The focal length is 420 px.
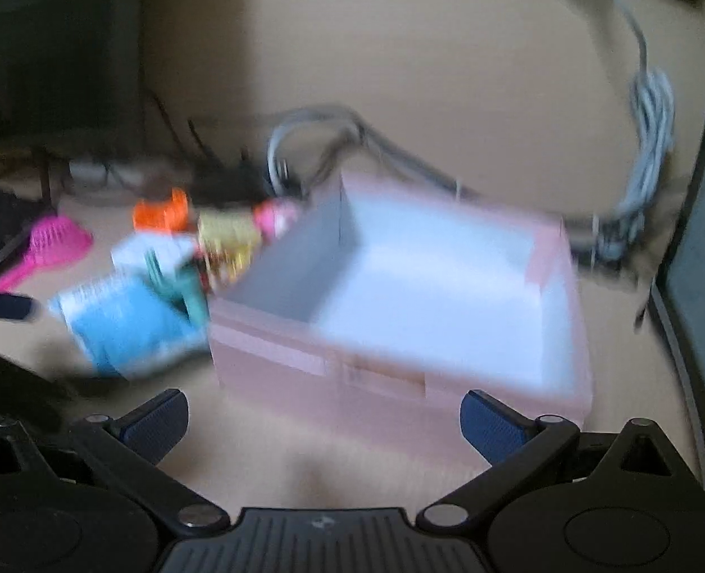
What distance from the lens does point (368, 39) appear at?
1.228 feet

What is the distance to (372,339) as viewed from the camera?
0.283 meters

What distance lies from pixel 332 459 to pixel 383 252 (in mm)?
216

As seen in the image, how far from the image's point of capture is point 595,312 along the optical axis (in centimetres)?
32.7

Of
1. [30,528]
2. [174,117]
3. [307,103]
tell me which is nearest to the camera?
[30,528]

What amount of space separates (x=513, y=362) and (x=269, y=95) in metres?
0.379

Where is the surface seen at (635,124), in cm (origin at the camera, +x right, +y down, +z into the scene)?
(28.1, -15.9, 32.1)

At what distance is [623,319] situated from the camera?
1.045 feet

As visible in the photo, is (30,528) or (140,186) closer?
(30,528)

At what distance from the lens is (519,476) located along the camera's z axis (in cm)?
6.6

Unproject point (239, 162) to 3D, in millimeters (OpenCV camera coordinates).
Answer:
(-138, -153, 486)

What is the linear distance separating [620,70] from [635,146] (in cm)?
7.7

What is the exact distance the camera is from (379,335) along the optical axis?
0.287 metres

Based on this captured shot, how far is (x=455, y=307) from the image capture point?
0.319m

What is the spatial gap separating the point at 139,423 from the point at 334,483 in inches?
5.15

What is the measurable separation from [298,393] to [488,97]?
32.7 cm

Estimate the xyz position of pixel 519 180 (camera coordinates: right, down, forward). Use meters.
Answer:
(0.173, -0.109, 0.398)

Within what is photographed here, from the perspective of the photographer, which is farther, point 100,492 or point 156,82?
point 156,82

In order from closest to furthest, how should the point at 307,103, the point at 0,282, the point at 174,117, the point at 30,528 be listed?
1. the point at 30,528
2. the point at 0,282
3. the point at 307,103
4. the point at 174,117

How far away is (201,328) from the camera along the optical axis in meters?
0.254

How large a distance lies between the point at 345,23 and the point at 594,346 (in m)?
0.381

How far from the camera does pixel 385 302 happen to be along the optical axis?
1.042 feet

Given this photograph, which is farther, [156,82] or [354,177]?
[156,82]
